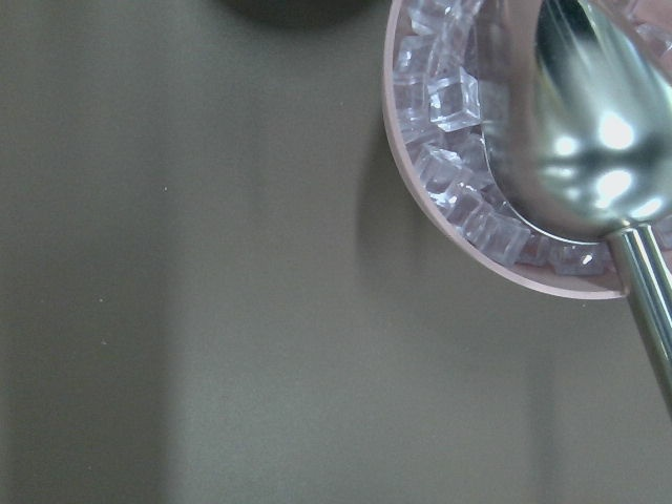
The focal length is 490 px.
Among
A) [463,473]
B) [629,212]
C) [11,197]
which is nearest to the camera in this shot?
[629,212]

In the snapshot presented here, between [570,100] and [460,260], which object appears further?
[460,260]

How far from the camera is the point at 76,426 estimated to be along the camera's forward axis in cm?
28.6

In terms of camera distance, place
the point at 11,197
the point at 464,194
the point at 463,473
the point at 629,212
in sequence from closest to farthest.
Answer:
the point at 629,212
the point at 464,194
the point at 11,197
the point at 463,473

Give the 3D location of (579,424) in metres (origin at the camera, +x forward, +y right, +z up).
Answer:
(0.329, 0.164, -0.118)

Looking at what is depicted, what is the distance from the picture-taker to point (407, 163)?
0.687ft

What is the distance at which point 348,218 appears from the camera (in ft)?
0.99

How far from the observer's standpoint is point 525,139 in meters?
0.23

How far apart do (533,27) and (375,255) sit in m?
0.15

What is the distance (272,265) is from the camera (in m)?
0.30

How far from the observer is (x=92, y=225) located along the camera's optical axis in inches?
11.16

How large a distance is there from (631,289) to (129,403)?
27.4 cm

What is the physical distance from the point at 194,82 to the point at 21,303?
16.3 cm

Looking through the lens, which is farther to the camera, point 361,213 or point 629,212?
point 361,213

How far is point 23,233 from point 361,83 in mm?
218

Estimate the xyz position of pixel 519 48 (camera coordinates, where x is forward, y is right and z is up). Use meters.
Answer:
(0.239, 0.090, 0.099)

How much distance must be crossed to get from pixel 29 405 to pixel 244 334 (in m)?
0.13

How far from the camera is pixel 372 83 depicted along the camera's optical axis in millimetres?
302

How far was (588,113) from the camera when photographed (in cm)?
21.8

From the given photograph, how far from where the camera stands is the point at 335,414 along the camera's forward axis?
0.31 m

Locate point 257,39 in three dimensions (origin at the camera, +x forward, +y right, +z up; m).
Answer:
(0.292, -0.048, 0.127)

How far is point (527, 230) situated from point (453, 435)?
5.99 inches

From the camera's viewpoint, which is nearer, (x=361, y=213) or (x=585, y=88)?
(x=585, y=88)
